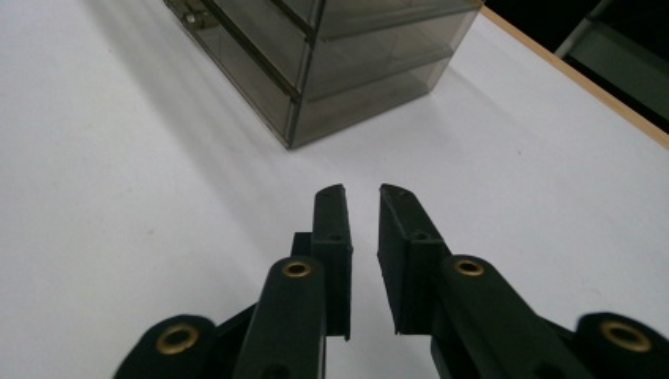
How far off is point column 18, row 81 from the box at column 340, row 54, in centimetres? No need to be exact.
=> 17 cm
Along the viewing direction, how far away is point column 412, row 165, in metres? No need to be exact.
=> 0.21 m
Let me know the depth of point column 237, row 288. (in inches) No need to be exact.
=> 6 in
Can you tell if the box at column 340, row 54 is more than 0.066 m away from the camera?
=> yes
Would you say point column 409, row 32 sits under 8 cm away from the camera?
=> no
